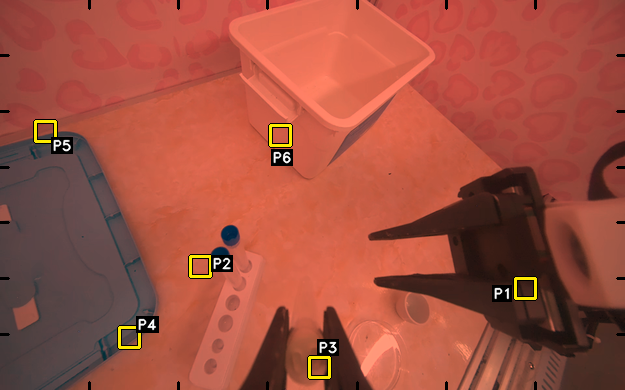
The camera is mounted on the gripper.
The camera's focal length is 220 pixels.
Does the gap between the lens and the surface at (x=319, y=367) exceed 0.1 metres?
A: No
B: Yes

A

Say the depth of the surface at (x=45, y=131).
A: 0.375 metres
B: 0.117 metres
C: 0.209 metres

A

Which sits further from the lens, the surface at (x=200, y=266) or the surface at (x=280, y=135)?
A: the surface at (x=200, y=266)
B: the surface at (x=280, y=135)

B

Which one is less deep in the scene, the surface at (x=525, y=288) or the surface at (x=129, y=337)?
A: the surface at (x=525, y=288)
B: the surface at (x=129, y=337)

A

